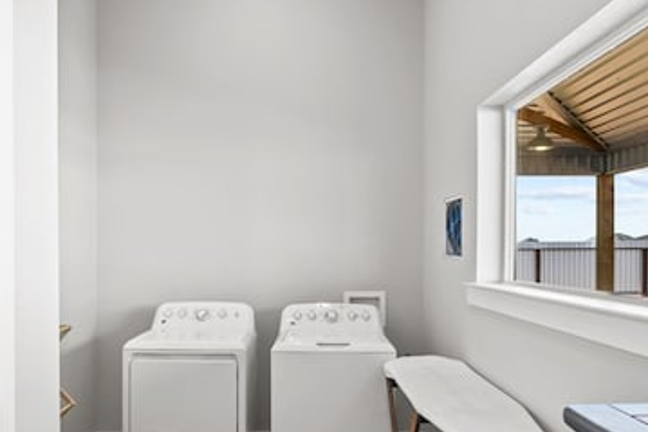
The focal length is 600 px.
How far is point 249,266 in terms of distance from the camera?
3688 millimetres

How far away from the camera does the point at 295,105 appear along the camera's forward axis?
376cm

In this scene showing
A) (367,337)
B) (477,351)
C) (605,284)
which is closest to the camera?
(605,284)

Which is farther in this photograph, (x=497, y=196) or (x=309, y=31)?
(x=309, y=31)

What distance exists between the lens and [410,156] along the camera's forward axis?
147 inches

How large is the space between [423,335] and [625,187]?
2.19 meters

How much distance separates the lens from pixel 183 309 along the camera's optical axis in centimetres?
346

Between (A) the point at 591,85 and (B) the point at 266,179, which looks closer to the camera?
(A) the point at 591,85

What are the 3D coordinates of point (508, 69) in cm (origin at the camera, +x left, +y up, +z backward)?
(-67, 52, -218)

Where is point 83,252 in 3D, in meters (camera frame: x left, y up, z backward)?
(1.36, -0.21, -3.52)

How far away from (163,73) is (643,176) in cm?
298

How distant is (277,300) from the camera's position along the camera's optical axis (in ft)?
12.0

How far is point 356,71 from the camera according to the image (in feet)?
12.3

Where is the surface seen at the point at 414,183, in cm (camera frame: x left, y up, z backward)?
(-56, 20, -372)

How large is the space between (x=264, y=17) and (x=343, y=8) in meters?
0.49

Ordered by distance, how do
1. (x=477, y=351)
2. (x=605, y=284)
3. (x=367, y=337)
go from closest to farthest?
(x=605, y=284) < (x=477, y=351) < (x=367, y=337)

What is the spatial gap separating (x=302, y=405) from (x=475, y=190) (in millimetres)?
1284

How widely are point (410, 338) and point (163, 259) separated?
5.22 feet

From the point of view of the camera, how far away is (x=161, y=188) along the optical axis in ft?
12.3

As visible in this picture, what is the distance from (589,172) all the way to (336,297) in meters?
2.08

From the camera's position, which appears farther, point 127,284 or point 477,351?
point 127,284

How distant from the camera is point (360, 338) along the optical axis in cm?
327

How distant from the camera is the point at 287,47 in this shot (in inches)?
148
